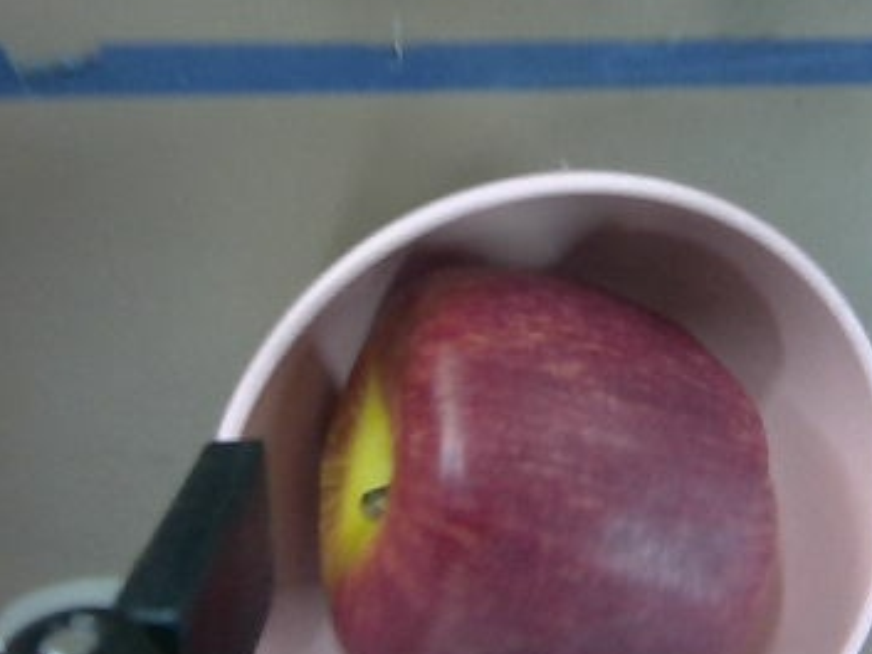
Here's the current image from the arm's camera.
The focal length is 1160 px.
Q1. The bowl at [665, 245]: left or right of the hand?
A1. Right

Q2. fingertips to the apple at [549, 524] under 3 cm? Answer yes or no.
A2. Yes

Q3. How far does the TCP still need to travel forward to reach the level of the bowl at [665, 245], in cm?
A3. 5.3 cm

